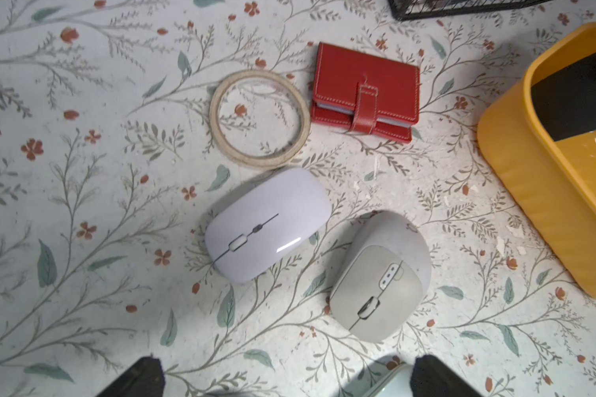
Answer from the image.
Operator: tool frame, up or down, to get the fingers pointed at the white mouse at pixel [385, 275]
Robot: down
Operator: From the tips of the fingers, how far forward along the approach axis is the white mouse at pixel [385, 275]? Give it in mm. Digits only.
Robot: 99
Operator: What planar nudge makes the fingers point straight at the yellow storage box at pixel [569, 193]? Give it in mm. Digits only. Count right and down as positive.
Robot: [+236, -6]
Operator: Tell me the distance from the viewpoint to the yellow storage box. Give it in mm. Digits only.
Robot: 219
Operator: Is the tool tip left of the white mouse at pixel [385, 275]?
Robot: Yes
